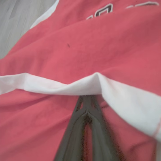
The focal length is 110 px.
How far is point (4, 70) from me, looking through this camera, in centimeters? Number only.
13.2
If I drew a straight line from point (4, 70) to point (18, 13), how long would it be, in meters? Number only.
1.448
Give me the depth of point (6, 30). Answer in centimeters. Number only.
116.2
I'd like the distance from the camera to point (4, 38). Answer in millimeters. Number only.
1107
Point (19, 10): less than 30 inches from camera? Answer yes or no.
No
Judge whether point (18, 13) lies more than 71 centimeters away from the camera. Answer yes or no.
Yes
